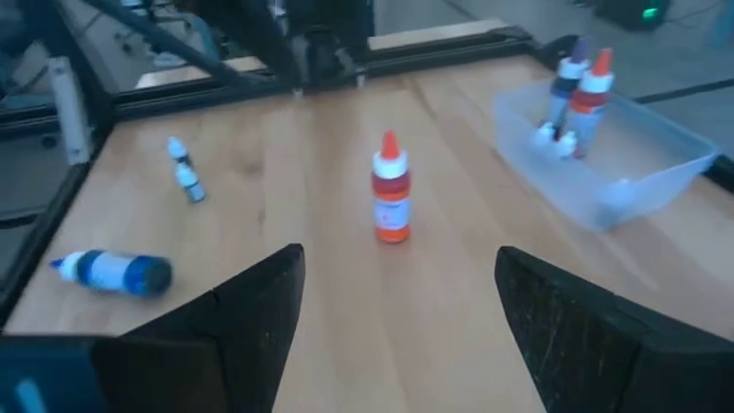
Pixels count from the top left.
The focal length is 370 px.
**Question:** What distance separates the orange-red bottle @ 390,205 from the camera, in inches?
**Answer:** 13.2

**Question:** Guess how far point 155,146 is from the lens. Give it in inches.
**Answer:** 21.1

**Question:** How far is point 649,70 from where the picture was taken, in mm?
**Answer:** 2394

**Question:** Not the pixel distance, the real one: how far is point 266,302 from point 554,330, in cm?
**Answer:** 6.1

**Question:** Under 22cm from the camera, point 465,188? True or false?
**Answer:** False.

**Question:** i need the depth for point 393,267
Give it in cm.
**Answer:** 34.6

